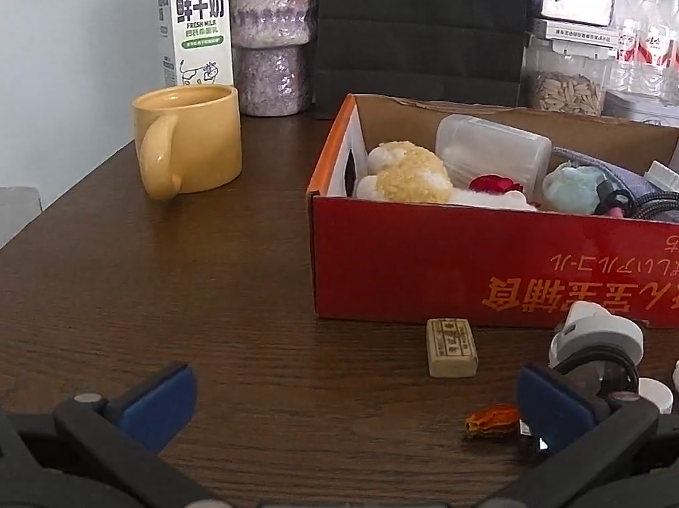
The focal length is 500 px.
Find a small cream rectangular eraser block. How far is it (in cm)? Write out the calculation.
Position in the image: (451, 348)
Endpoints: (427, 349), (474, 346)
Size in the image = √((474 − 427)² + (349 − 346)²) = 47 px
Actual size ≈ 2.2 cm
Depth = focal length × actual size / size in the image = 500 × 2.2 / 47 = 23.4 cm
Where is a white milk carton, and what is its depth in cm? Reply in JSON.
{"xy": [193, 5], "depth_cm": 50.5}
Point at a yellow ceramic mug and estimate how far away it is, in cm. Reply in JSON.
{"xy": [186, 127], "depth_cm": 37.8}
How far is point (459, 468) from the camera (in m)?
0.182
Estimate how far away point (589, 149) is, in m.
0.426
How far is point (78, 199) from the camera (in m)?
0.399
